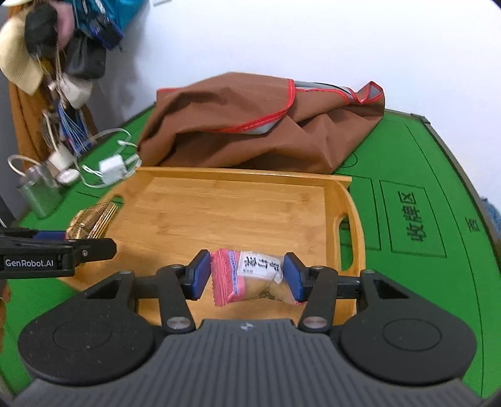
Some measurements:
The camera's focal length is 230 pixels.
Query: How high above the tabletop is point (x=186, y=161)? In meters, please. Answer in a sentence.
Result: It's 0.034 metres up.
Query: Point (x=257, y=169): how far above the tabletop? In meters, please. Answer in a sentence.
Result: It's 0.024 metres up.
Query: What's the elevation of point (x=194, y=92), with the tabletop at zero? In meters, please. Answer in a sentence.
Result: Its height is 0.134 metres.
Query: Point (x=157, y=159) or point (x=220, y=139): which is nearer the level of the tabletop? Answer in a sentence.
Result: It's point (x=157, y=159).
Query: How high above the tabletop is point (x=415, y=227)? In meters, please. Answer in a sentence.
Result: It's 0.000 metres up.
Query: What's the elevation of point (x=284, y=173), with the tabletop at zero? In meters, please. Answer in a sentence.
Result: It's 0.028 metres up.
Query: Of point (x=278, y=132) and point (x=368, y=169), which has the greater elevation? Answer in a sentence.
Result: It's point (x=278, y=132).
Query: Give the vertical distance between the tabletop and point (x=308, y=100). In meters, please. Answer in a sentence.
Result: It's 0.097 metres up.
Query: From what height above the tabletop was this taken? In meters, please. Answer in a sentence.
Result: The camera is at 0.237 metres.
